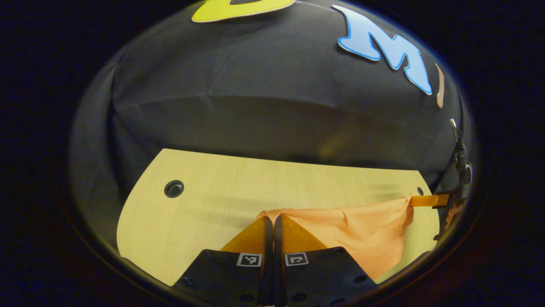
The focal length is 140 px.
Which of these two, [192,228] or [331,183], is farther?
[331,183]

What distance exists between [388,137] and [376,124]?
0.09 metres

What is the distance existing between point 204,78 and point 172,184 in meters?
0.31

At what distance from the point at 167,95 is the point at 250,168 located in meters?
0.34

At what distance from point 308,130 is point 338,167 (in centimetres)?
17.4

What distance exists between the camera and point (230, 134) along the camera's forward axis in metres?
0.35

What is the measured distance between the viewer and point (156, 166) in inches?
11.86

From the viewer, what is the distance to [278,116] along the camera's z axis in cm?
31.5

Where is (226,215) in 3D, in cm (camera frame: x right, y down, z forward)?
(-9.4, 13.4, 24.0)

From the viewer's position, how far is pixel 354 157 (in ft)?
1.29

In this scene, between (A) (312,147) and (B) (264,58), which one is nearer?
(B) (264,58)

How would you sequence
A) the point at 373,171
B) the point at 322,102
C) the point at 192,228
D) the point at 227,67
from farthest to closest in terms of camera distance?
the point at 373,171, the point at 322,102, the point at 227,67, the point at 192,228

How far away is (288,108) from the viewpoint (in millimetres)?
302

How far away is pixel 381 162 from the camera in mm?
408

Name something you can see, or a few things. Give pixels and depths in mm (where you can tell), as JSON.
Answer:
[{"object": "wooden table", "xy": [204, 204], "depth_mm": 249}, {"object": "orange shirt", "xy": [362, 230]}]

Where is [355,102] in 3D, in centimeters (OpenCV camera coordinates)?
(21.3, -15.9, 27.9)

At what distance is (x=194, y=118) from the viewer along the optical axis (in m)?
0.31

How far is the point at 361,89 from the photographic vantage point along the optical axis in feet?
0.83
